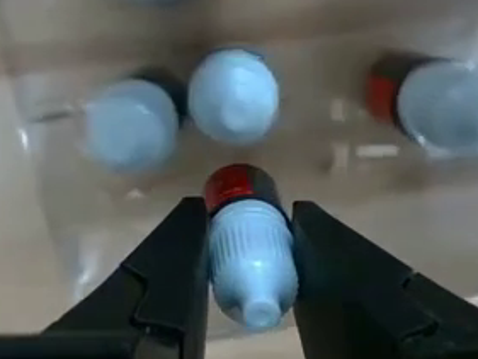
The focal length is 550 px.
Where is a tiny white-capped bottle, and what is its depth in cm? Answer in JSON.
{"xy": [135, 109], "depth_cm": 10.1}
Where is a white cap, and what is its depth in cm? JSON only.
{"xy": [233, 96], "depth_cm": 10.0}
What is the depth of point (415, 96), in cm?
10.6
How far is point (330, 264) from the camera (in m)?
0.079
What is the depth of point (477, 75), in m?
0.103
